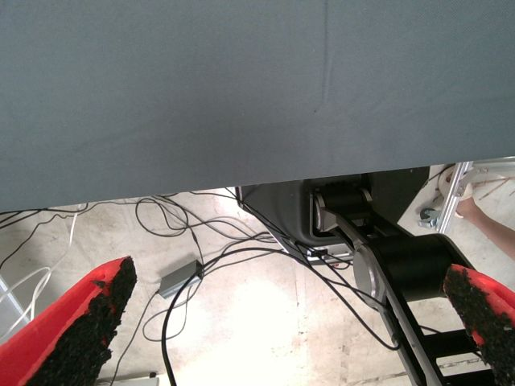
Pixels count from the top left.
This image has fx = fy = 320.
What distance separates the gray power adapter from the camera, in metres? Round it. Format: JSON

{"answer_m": 1.42}

